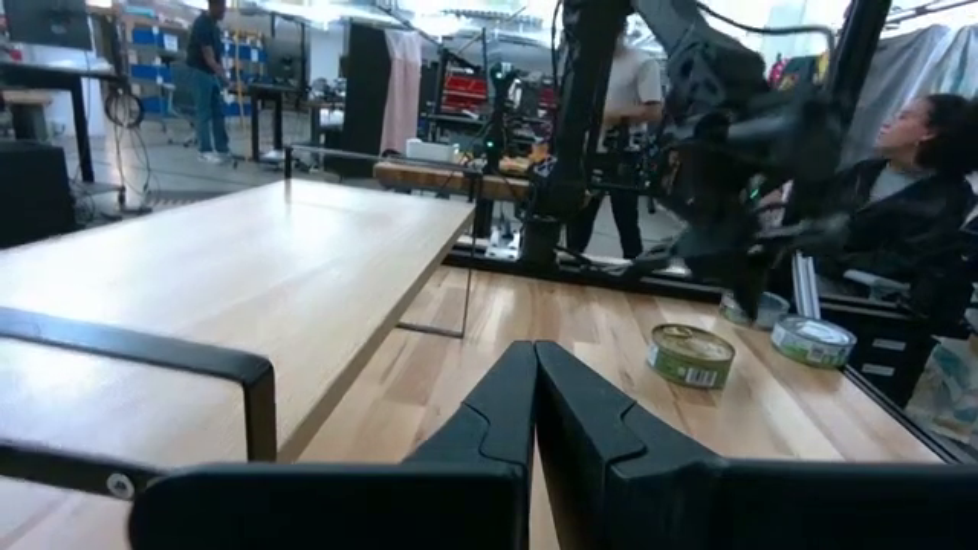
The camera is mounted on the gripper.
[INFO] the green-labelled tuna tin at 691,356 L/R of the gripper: right
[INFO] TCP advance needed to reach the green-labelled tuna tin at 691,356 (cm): 34.2
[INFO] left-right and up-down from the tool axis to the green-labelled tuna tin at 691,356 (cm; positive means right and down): [18.8, 18.6]
